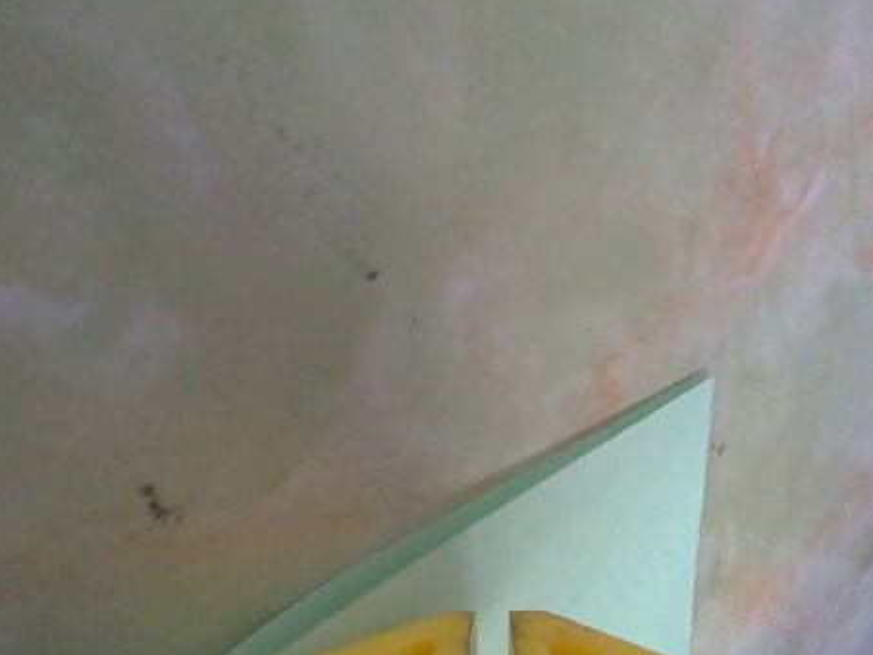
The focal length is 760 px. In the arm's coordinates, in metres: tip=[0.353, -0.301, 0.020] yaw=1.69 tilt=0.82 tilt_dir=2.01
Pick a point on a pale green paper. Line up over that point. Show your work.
Pale green paper: at (588, 538)
Where the gripper would land: (459, 581)
Error right in the image ≈ 0.026 m
Error up in the image ≈ -0.003 m
Image right, in the arm's axes = (cos(yaw), sin(yaw)) = (cos(1.69), sin(1.69)) = (-0.119, 0.993)
Image up, in the arm's axes = (-sin(yaw), cos(yaw)) = (-0.993, -0.119)
Move = error right * image right + error up * image up = 0.026 * (-0.119, 0.993) + (-0.003) * (-0.993, -0.119) = (0.000, 0.026) m
New position = tip + move = (0.353, -0.301) + (0.000, 0.026) = (0.353, -0.275) m
Distance to move = sqrt(0.000^2 + 0.026^2) = 0.026 m
Lined up already (within 0.02 m)? 0.026 >= 0.02, so no
